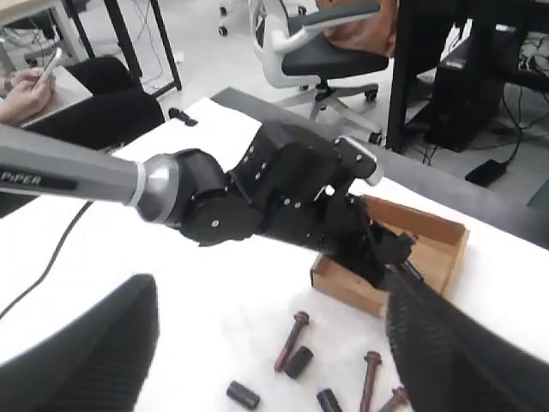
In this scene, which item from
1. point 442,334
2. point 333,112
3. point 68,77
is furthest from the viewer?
point 333,112

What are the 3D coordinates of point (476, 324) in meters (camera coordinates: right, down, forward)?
(0.042, 0.028, 0.087)

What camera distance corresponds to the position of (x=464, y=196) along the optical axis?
645mm

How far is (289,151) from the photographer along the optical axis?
34.2 centimetres

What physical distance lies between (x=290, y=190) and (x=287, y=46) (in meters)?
1.220

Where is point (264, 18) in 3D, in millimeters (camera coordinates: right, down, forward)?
(-34, -618, 1544)

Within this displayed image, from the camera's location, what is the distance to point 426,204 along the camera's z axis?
636 mm

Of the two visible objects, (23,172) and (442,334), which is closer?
(442,334)

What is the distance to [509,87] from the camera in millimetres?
2085

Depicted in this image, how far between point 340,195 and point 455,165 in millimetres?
1480

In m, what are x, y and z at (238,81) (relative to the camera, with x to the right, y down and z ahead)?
(-0.200, -0.587, 2.345)

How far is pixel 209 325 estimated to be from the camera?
52.2 cm

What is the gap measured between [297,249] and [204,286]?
0.137 metres

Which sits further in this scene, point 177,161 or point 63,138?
point 63,138

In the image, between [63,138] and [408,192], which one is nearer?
[408,192]

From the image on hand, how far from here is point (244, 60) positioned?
2.521m

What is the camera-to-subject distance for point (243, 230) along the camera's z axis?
0.367 metres

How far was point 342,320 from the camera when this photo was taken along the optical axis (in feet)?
1.682

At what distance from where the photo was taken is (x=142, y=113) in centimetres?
127.9

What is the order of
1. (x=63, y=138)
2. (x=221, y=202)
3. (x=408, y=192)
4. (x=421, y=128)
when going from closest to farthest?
(x=221, y=202), (x=408, y=192), (x=63, y=138), (x=421, y=128)

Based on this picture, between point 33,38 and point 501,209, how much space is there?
2930mm

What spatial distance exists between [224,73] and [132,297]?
2443 mm

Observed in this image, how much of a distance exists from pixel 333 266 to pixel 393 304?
0.460m
